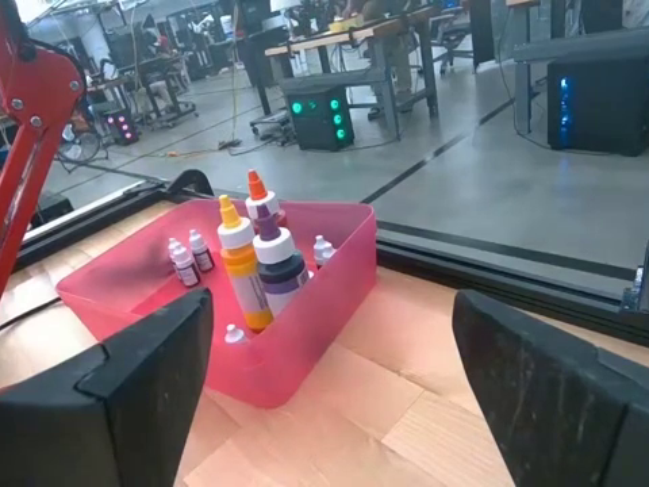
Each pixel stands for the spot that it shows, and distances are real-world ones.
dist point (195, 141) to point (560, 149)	260.7 centimeters
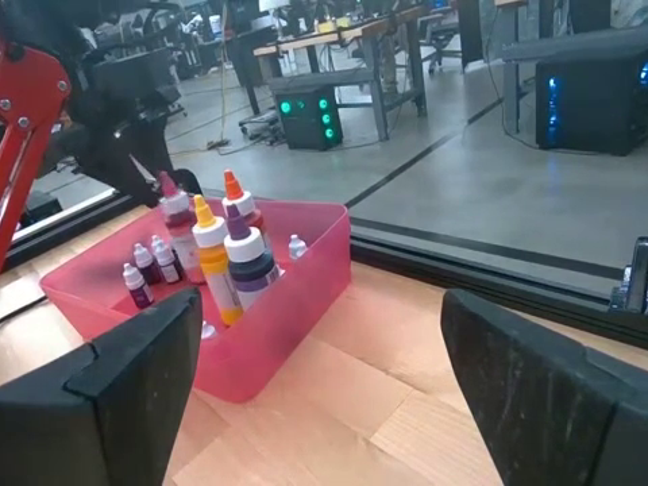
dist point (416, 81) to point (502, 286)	306.0 centimeters
